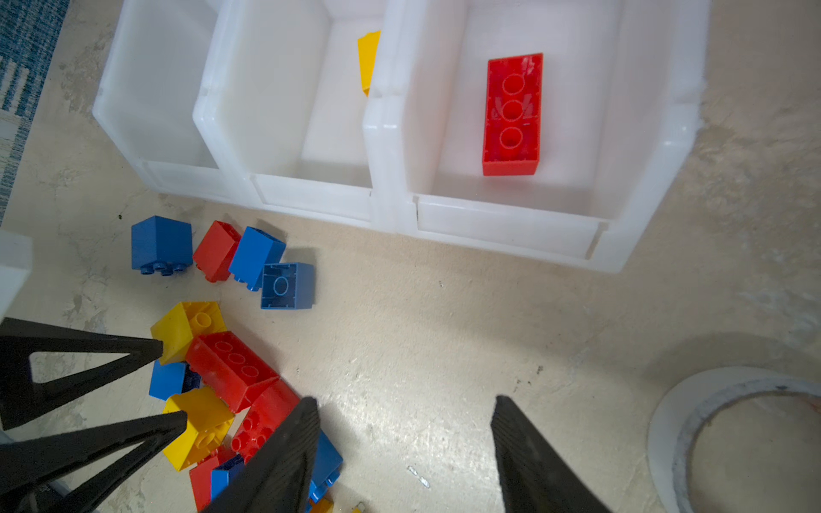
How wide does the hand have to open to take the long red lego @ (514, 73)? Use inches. 1.2 inches
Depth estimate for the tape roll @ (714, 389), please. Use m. 0.134 meters
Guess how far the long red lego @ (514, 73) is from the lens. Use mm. 176 millimeters
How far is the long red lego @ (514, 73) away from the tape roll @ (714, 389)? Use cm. 18.4 centimeters
